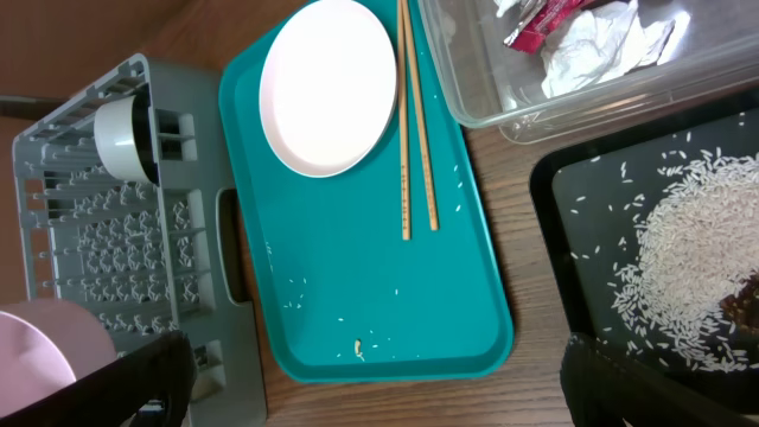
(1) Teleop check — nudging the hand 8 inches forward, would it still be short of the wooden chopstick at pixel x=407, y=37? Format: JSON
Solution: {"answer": true}
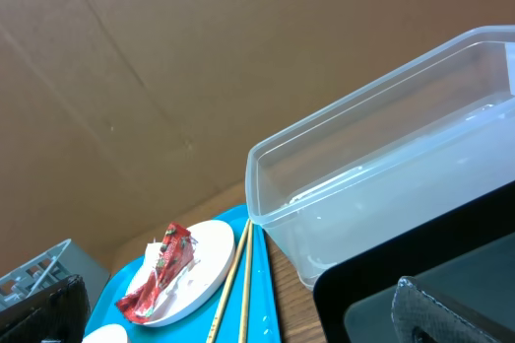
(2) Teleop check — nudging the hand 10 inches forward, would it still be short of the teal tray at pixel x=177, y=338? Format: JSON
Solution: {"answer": false}
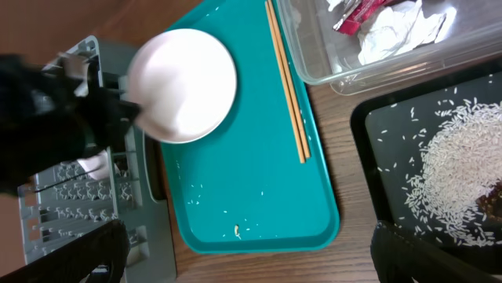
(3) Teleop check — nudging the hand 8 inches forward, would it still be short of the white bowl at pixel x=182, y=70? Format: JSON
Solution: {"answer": true}
